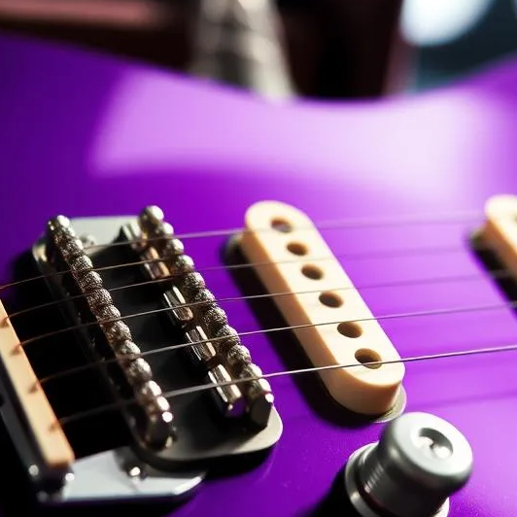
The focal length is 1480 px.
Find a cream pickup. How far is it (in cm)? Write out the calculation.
Pixel: (323, 309)
Edge pixels: (255, 203), (389, 412)
Span in the image = sqrt((389 - 255)^2 + (412 - 203)^2) = 248 px
Actual span ≈ 5.8 cm
Depth = focal length * actual span / span in the image = 1480 * 5.8 / 248 = 34.6 cm
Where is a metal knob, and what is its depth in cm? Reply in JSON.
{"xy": [409, 474], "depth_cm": 29.9}
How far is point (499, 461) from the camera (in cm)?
33.3
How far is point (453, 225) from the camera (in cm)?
39.9
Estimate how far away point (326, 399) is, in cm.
33.0
